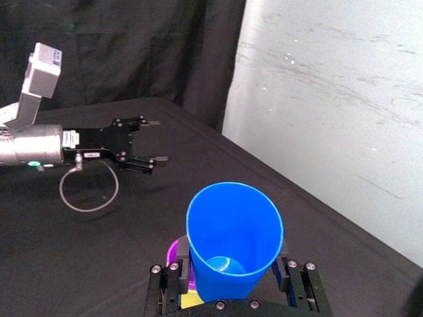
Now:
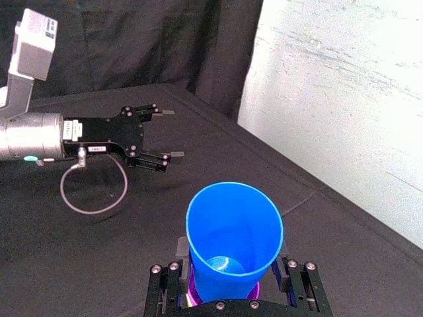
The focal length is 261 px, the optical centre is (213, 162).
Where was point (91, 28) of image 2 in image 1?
[84, 48]
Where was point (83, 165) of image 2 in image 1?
[80, 168]
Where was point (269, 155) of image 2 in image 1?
[248, 161]
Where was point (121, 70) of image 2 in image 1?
[112, 85]
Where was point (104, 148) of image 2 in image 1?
[97, 154]
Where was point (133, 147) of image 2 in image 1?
[123, 153]
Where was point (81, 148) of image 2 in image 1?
[78, 154]
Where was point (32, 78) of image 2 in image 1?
[40, 97]
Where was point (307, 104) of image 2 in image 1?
[285, 114]
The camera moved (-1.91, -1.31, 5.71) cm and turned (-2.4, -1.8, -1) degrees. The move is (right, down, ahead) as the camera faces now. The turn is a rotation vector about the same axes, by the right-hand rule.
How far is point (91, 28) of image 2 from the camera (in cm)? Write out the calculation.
Match in image 1: (84, 48)
Lens distortion: small
With the camera's turn undone = (84, 48) rotated by (2.4, 1.8, 1) degrees = (94, 34)
Disparity in y = 34 - 28 = 6 px, too small to triangulate
Depth by eye ≈ 62.9 cm
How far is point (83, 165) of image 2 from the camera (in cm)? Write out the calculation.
Match in image 1: (80, 168)
Lens distortion: small
With the camera's turn undone = (80, 168) rotated by (2.4, 1.8, 1) degrees = (90, 155)
Disparity in y = 155 - 165 = -10 px
Pixels from centre = 155 - 162 = -7 px
Depth = (focal length × move down - pixels from centre × move ahead) / disparity = (261 × (-1.31) - (-7) × 5.71) / (-10) = (-341.91 - (-39.97)) / (-10) = -301.94 / (-10) = 30.2 cm
